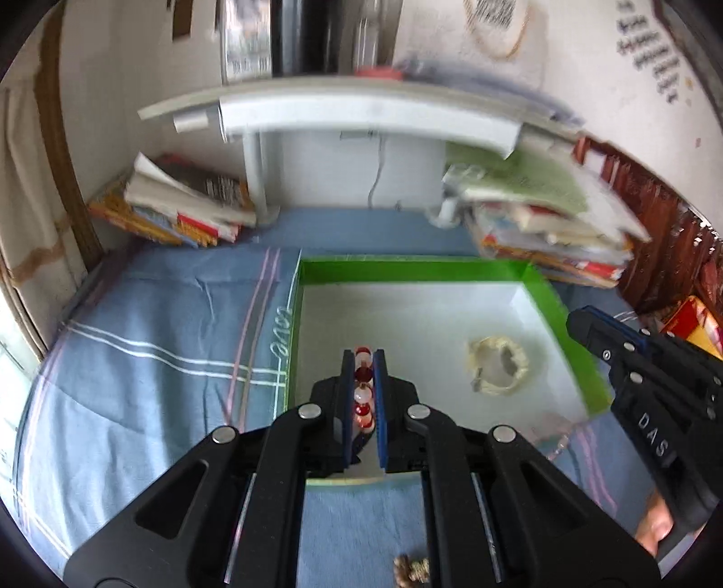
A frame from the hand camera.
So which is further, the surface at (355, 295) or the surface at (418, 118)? The surface at (355, 295)
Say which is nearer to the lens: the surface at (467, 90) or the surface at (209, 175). The surface at (467, 90)
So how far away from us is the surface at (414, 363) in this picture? 273 mm
